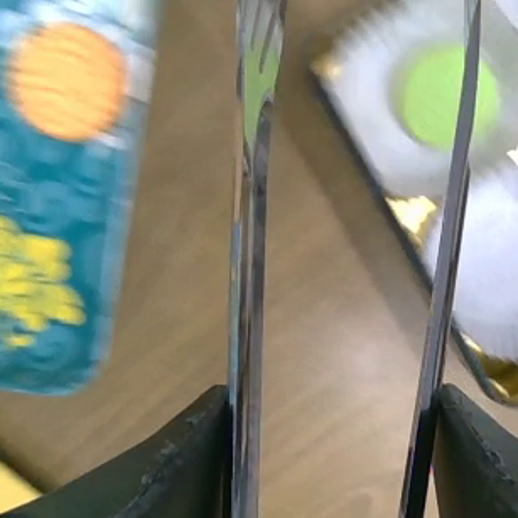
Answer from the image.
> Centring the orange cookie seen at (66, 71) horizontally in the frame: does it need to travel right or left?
Right
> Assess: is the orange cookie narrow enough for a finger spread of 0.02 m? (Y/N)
N
